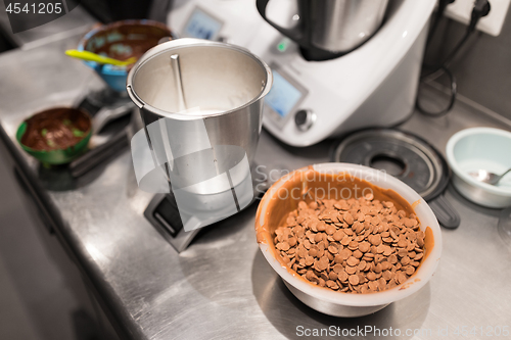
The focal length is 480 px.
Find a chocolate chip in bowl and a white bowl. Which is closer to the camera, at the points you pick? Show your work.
Chocolate chip in bowl: pixel (347, 237), depth ≈ 52.4 cm
White bowl: pixel (339, 298), depth ≈ 46.9 cm
Depths: 46.9 < 52.4
Closer: white bowl
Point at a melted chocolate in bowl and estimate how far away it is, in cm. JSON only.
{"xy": [126, 39], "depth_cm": 84.9}
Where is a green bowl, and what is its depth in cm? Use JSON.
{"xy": [58, 152], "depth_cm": 67.3}
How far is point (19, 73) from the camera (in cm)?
89.8
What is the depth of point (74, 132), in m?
0.743
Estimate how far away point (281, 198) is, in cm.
55.5
